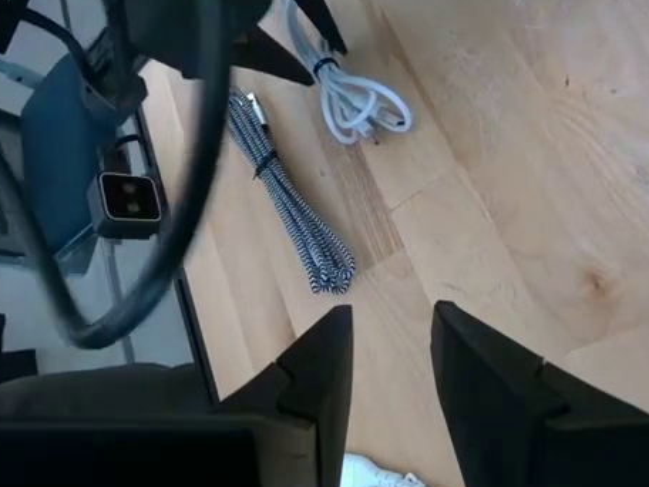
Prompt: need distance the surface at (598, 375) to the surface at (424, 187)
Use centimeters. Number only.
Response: 11.4

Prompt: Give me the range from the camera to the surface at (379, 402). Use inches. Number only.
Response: 9.7

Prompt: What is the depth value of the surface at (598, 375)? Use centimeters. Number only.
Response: 17.9

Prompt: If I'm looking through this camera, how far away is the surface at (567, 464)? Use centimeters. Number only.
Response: 5.1

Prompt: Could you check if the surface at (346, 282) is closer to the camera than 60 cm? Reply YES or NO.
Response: YES

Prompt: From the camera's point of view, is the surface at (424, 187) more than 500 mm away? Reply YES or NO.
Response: NO

